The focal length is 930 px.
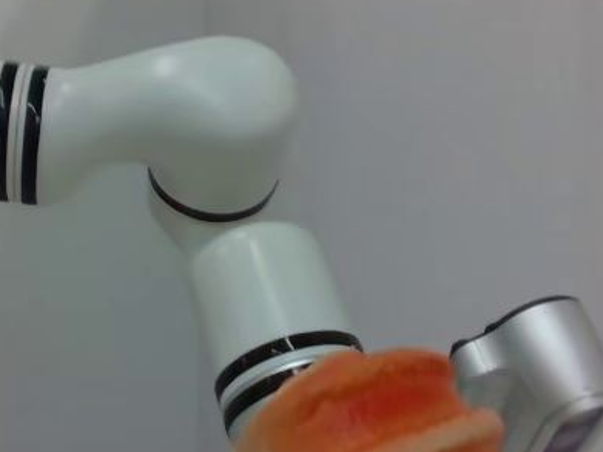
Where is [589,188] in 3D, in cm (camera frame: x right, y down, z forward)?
(21.0, -2.7, 70.5)

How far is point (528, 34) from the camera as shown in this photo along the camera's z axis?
0.756 metres

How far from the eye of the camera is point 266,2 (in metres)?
1.074

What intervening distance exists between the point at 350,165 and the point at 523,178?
0.219 metres

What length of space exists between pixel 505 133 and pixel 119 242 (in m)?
0.434

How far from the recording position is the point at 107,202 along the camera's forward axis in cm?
99.8

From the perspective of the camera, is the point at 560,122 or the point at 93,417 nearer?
the point at 560,122

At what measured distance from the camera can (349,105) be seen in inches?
37.03

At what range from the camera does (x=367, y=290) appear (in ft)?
2.977

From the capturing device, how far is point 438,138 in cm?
83.9

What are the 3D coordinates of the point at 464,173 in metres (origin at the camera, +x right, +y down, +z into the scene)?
(0.138, -0.044, 0.810)

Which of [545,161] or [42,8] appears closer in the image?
[545,161]

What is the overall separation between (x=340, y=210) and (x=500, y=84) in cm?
22.9

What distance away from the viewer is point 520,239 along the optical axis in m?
0.759

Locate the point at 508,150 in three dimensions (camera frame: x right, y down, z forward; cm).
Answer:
(16.6, -6.1, 77.2)

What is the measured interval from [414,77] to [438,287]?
0.192 metres

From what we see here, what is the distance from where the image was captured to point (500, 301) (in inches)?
30.63

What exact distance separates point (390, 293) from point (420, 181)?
110mm

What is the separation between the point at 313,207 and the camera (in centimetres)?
97.8

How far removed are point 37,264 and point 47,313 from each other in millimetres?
54
